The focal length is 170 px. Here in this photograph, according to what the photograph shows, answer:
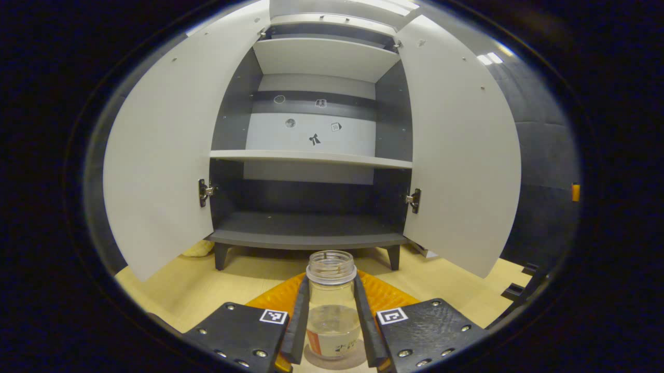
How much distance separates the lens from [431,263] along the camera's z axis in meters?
0.461

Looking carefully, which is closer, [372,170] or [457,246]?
[457,246]

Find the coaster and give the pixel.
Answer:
(332, 361)

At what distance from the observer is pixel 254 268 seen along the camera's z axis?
39.7 cm

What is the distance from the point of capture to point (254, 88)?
0.500m

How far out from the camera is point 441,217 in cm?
27.2

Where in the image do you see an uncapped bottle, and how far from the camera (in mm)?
[331, 306], 88 mm

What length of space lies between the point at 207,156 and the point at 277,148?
0.343 meters

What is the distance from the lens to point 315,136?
0.629 m

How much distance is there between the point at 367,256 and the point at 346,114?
639 millimetres

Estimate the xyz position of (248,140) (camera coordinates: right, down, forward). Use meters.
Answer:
(-0.336, -0.225, 0.585)

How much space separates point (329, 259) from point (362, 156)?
0.264m

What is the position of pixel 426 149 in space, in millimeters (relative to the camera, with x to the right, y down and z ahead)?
(221, -104, 334)

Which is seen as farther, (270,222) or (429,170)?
(270,222)

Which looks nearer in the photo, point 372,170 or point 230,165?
point 230,165

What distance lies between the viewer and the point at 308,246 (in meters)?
0.355

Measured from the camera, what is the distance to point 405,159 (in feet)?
1.442

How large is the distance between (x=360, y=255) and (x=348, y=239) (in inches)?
7.50

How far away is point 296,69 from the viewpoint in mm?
527
